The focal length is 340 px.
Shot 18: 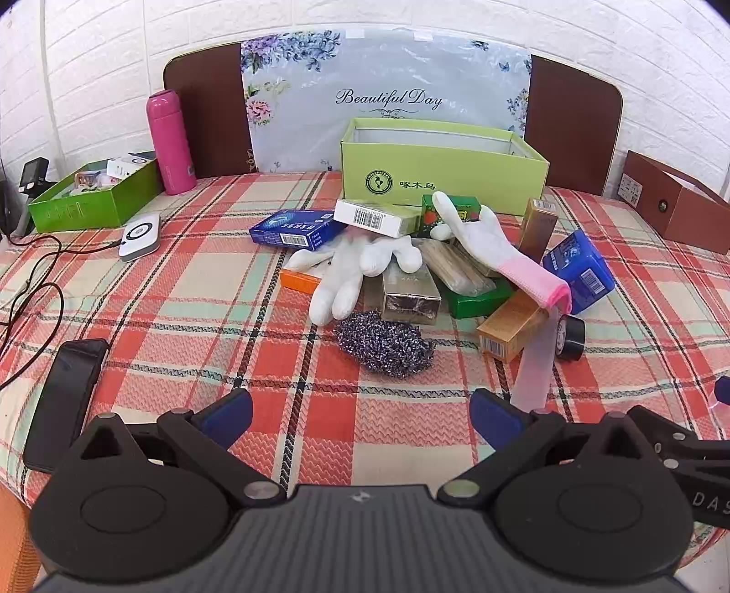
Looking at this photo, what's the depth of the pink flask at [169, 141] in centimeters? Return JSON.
{"estimate_cm": 46.4}
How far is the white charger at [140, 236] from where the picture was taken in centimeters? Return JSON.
{"estimate_cm": 37.4}
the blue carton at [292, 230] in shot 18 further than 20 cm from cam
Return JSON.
{"estimate": true}
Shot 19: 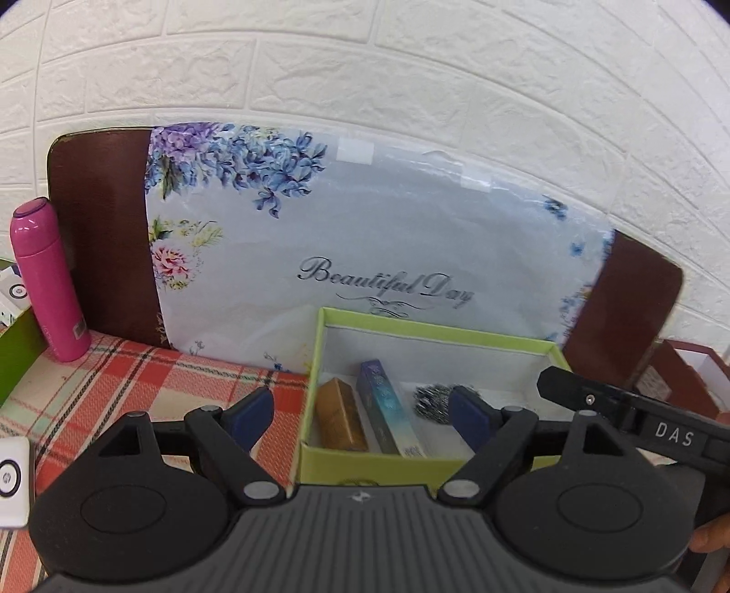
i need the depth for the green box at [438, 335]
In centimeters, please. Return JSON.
{"estimate_cm": 34.5}
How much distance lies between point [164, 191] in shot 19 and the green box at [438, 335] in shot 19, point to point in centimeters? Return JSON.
{"estimate_cm": 30.4}
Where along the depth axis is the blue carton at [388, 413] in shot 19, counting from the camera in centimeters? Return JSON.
{"estimate_cm": 29.8}
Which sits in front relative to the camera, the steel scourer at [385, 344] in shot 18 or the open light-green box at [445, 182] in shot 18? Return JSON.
{"estimate": "steel scourer"}
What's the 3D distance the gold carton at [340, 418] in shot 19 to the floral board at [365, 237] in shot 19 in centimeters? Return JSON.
{"estimate_cm": 15.9}
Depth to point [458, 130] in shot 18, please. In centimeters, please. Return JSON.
{"estimate_cm": 48.8}
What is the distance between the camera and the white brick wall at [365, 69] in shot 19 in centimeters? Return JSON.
{"estimate_cm": 23.3}
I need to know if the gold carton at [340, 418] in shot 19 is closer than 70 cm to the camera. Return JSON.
{"estimate": true}
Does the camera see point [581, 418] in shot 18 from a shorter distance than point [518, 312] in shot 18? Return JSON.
{"estimate": true}
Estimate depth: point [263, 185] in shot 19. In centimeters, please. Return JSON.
{"estimate_cm": 26.3}
